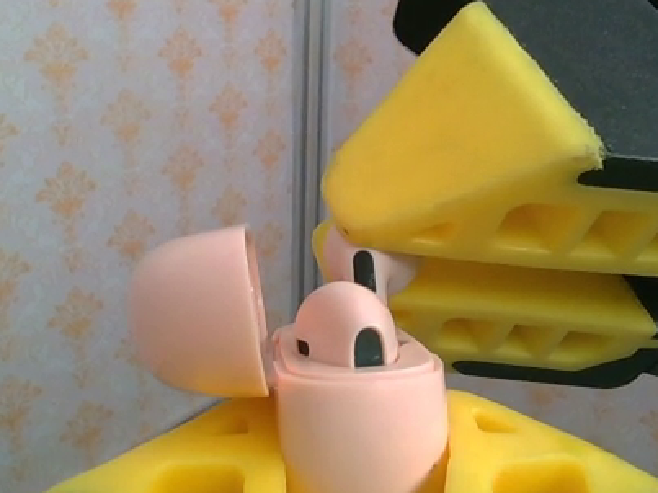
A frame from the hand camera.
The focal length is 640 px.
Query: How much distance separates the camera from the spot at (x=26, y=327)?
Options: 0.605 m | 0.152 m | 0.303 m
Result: 0.605 m
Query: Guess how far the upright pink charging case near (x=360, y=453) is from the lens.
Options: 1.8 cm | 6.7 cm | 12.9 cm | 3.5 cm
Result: 6.7 cm
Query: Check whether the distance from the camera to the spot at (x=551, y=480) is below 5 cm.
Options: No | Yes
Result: No
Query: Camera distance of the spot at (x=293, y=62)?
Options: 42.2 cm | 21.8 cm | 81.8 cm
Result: 81.8 cm
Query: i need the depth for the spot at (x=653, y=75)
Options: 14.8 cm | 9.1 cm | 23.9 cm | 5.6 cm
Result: 9.1 cm
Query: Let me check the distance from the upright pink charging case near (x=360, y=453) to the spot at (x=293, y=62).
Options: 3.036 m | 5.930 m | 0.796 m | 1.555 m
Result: 0.796 m
